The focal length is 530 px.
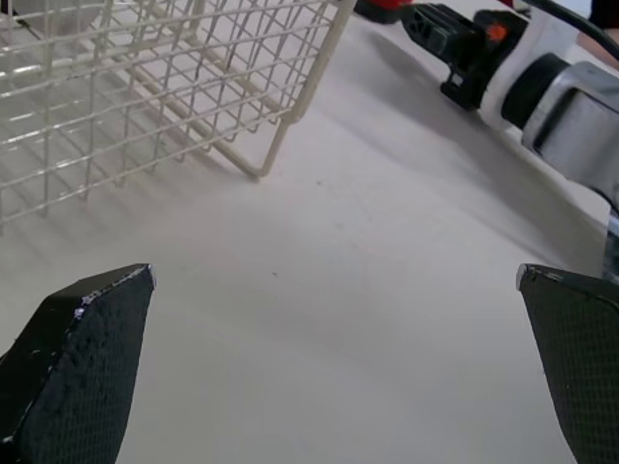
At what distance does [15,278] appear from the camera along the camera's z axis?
16.4 cm

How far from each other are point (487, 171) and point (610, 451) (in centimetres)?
27.5

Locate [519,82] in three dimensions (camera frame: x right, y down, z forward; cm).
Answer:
(12.8, -9.1, 32.8)

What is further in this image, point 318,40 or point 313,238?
point 318,40

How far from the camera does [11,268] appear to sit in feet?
0.54

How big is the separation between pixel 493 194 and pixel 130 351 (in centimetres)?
27.1

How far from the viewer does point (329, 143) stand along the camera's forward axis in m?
0.29

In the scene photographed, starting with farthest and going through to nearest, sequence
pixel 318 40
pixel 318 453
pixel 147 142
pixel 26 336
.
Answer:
pixel 318 40 > pixel 147 142 > pixel 318 453 > pixel 26 336

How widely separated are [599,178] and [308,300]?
20.8cm

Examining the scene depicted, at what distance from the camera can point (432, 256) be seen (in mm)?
258

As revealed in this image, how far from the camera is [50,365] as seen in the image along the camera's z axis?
0.06m

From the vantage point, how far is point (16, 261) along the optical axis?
6.62 inches

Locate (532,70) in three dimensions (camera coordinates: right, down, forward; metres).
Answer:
(0.134, -0.097, 0.323)

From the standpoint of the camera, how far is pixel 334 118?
30.7 cm

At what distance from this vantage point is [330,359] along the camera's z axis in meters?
0.19

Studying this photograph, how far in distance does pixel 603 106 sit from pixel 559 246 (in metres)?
0.08

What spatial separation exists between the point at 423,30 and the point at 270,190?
0.19 meters

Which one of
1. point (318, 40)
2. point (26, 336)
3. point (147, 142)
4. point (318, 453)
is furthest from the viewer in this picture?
point (318, 40)

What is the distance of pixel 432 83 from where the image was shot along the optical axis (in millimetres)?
391

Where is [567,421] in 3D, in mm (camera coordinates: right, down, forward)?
(42, 31, 86)

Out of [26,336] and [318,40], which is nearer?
[26,336]

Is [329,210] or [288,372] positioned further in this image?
[329,210]
